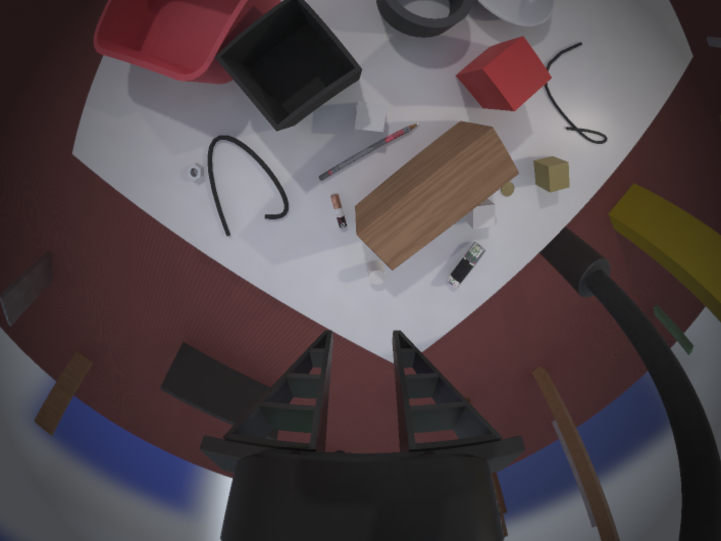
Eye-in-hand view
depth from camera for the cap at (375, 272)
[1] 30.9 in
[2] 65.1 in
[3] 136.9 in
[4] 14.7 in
4
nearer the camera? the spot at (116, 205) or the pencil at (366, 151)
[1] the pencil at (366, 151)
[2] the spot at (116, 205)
1
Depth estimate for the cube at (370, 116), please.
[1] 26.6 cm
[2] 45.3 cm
1
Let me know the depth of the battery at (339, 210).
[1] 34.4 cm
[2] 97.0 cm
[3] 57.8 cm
1
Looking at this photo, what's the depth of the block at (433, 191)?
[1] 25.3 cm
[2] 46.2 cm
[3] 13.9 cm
1
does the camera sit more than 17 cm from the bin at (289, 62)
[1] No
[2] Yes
2
